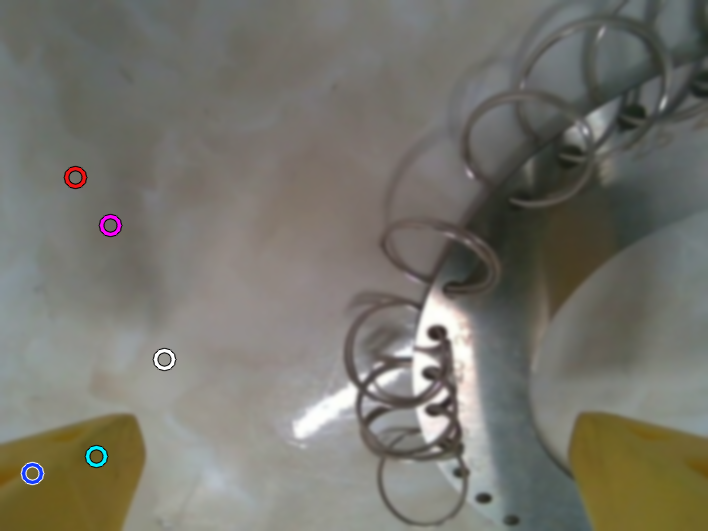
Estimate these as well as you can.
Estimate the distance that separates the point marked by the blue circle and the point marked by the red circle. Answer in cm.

6.1 centimeters.

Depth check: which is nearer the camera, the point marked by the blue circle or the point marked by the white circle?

The point marked by the blue circle.

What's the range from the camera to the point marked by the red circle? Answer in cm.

9.6 centimeters.

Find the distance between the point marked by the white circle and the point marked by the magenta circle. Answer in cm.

3.8 centimeters.

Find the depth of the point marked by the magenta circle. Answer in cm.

10.0 centimeters.

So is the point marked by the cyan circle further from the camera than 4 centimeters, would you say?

Yes.

